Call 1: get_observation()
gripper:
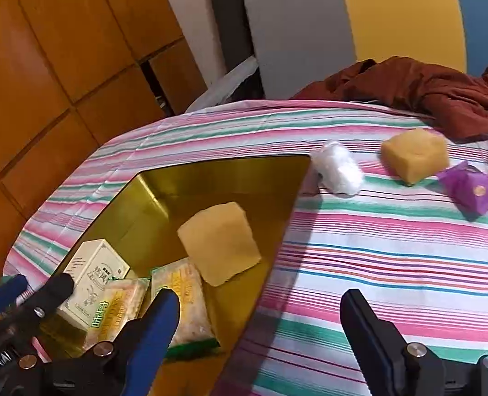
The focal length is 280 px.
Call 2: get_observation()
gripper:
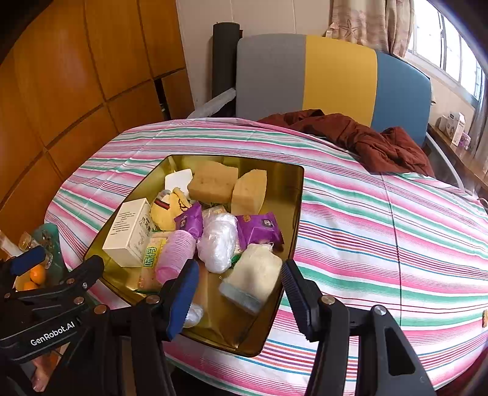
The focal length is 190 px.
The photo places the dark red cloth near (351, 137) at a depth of 37.2 cm.
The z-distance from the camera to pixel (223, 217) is 22.5 cm.
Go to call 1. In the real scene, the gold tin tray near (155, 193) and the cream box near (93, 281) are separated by 18.8 cm, point to point.
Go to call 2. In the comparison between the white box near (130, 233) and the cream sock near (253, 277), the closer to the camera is the cream sock.
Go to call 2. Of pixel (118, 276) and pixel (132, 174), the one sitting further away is pixel (132, 174).
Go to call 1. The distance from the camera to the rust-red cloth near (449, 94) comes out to 28.8 cm.
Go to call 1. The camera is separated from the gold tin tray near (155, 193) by 42.7 cm.
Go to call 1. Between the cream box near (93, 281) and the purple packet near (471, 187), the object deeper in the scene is the cream box.
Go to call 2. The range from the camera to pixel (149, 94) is 88.4 cm.
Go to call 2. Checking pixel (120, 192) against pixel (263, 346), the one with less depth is pixel (263, 346).
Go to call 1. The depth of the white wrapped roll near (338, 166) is 27.3 cm.
